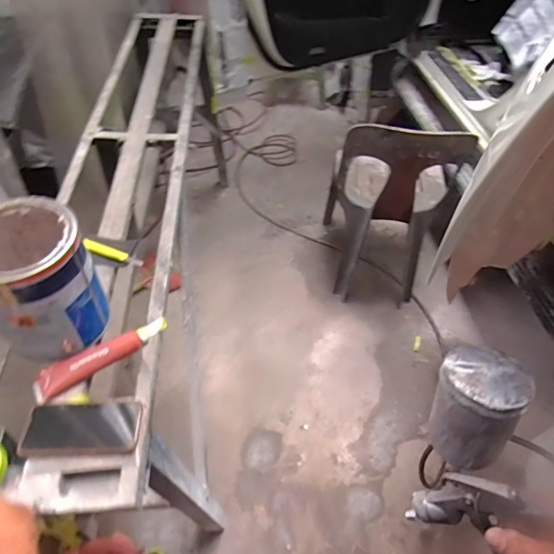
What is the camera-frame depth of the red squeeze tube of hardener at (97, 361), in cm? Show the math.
Opposite edges: (33, 393), (164, 317)
Actual size across the line of sight ≈ 24.4 cm
Size in pixels = √((164 − 33)² + (393 − 317)²) = 151 px
Focal length ≈ 430 px
Depth = focal length × actual size / size in pixels = 430 × 24.4 / 151 = 69.5 cm
